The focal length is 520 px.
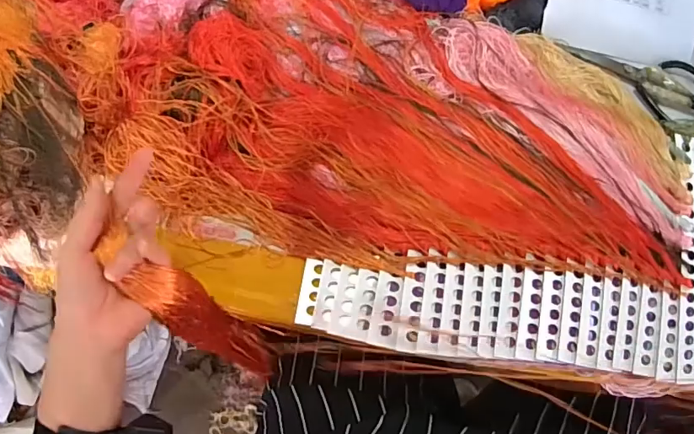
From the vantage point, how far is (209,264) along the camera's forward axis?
0.500 meters

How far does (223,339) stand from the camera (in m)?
0.521

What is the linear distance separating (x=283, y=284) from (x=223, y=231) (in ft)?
0.279

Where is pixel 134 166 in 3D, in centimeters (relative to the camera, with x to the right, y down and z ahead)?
(-16.8, -4.1, 38.7)

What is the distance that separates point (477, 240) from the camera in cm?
45.8

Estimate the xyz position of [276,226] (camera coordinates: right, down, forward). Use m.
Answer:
(-0.069, 0.009, 0.504)

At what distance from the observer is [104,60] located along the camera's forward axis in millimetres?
518

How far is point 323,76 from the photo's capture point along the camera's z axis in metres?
0.520

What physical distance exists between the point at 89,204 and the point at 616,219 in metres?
0.454

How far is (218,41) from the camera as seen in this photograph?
1.657ft

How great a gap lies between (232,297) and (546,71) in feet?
1.376

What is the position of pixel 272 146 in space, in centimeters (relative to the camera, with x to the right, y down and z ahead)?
(-7.5, -7.1, 51.4)

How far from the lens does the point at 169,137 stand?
510 mm

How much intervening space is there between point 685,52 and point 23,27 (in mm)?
791

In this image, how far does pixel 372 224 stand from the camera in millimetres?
475

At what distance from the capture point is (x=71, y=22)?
1.650ft

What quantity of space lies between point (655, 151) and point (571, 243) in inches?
5.31
